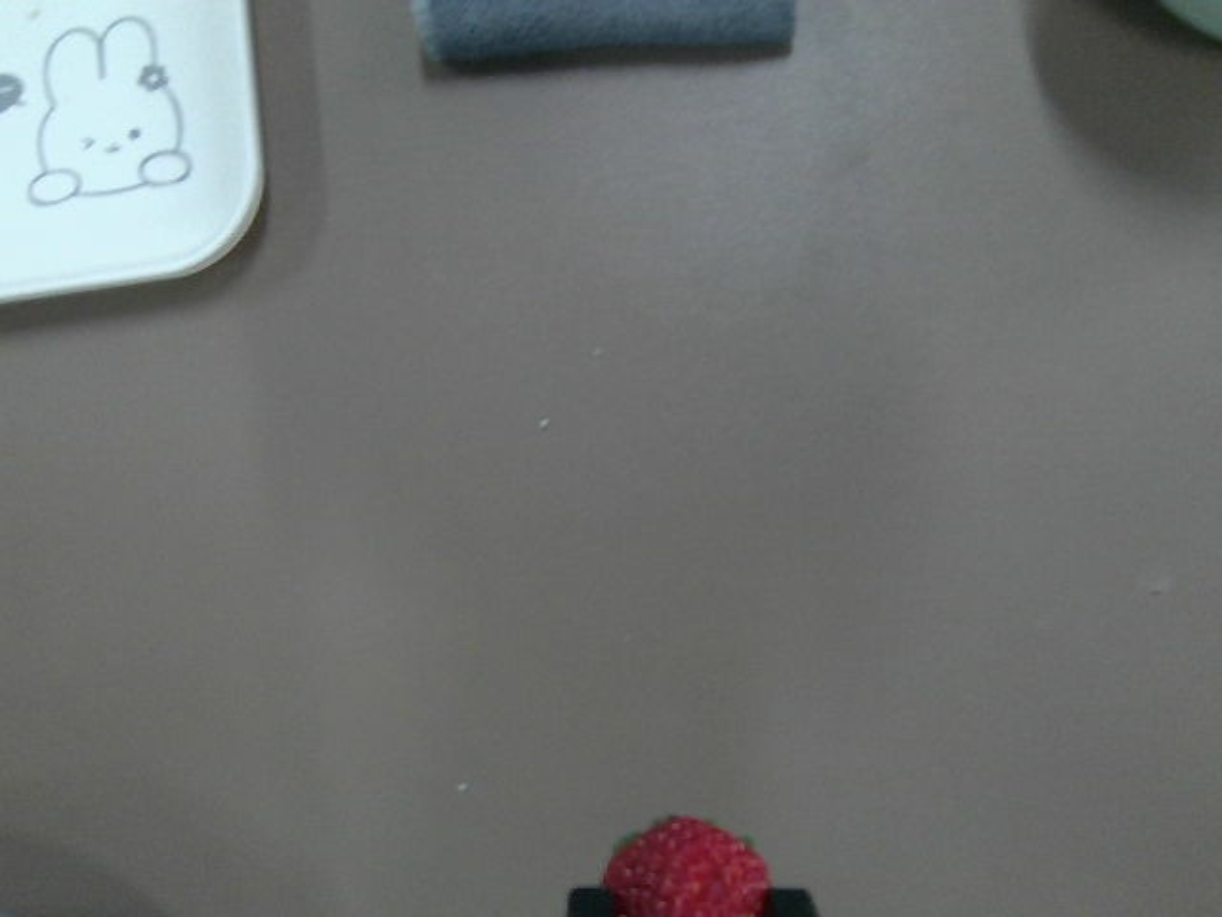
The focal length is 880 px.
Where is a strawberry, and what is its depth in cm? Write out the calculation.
Pixel: (684, 868)
Endpoints: (608, 866), (766, 866)
Size in pixels = 766 - 608 = 158 px
True size ≈ 2.8 cm
Depth = focal length * true size / size in pixels = 880 * 2.8 / 158 = 15.6 cm
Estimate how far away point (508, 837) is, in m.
0.28
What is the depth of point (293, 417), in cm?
29.2
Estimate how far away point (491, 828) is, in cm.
27.6
